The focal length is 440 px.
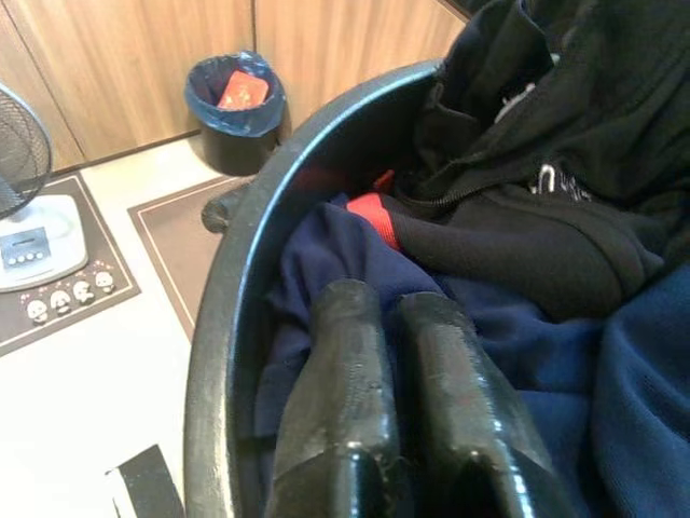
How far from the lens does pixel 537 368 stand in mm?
101

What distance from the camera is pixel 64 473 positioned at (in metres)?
0.652

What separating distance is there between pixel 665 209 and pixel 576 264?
42mm

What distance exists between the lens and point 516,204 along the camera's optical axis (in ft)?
0.467

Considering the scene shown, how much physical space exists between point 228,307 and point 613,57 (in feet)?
0.430

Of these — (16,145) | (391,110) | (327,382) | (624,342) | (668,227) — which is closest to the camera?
(327,382)

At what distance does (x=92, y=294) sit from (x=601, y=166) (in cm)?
88.3

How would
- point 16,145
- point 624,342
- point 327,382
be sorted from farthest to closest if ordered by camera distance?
1. point 16,145
2. point 624,342
3. point 327,382

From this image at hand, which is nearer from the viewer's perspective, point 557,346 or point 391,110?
point 557,346

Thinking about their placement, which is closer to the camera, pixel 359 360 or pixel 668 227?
pixel 359 360

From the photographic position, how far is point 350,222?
0.126 m

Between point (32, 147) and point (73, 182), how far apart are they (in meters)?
0.124

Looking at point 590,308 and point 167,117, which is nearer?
point 590,308

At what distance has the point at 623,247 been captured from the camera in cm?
11.0

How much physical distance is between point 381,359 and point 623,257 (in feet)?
0.260

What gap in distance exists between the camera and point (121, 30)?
79.1cm

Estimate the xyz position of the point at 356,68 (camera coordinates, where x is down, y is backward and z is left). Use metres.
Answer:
(-0.337, -0.772, -0.012)

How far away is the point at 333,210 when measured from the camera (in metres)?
0.133

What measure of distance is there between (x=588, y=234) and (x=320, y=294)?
0.082 meters

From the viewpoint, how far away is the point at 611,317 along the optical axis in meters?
0.103

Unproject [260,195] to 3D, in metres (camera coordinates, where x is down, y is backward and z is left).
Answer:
(-0.018, -0.127, 0.026)

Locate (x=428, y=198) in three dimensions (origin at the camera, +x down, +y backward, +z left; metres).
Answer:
(-0.022, -0.158, -0.029)

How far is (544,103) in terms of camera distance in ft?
0.461
